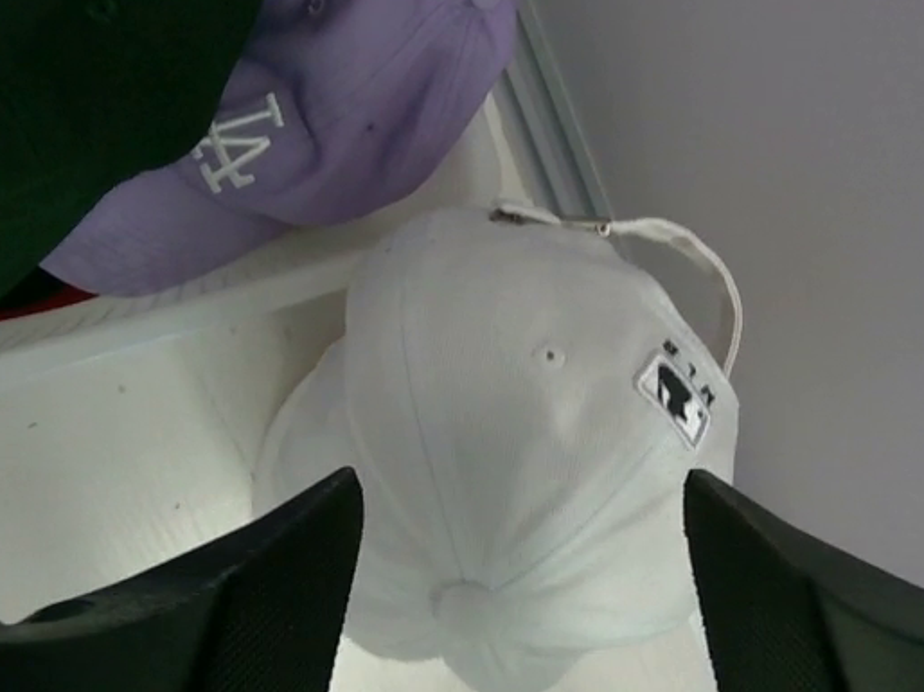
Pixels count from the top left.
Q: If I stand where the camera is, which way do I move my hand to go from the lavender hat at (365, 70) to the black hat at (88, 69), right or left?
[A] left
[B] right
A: [A] left
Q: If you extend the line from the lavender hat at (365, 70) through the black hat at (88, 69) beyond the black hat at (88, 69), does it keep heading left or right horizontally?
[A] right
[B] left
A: [B] left
